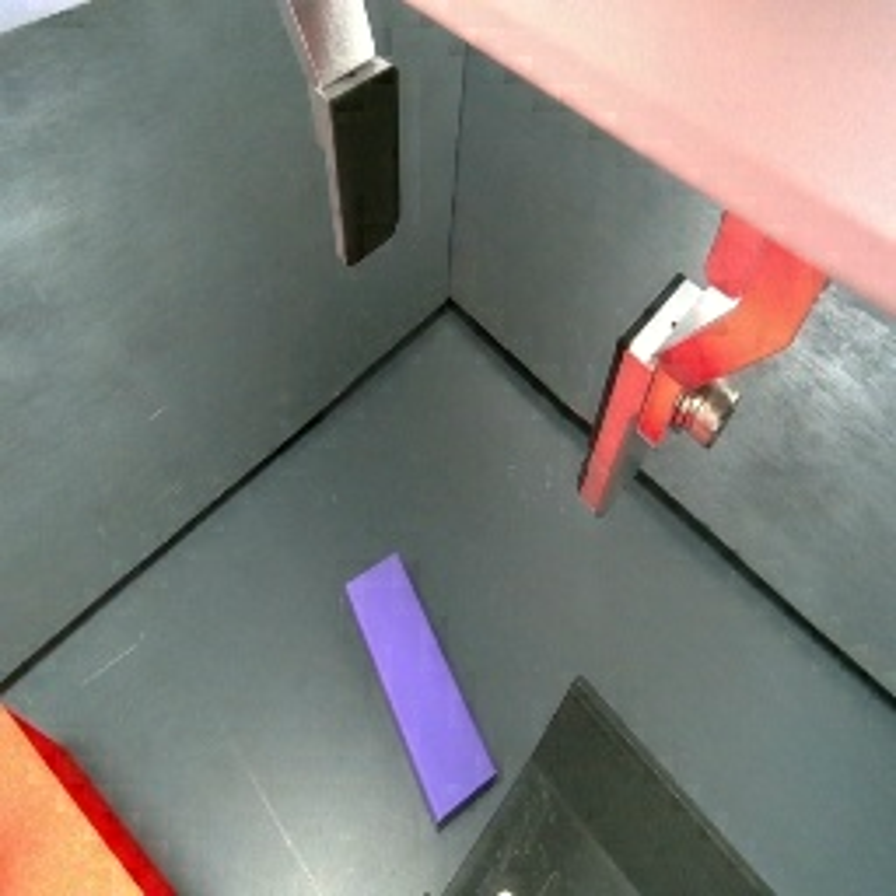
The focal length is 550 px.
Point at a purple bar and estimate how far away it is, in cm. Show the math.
Position in the image: (449, 757)
Endpoints: (390, 698), (449, 675)
Size in the image = √((449 - 390)² + (698 - 675)²) = 63 px
Real size ≈ 3.0 cm
Depth = focal length × real size / size in the image = 550 × 3.0 / 63 = 26.2 cm
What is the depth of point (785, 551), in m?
0.303
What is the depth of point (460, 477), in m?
0.350
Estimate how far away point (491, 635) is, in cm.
30.2
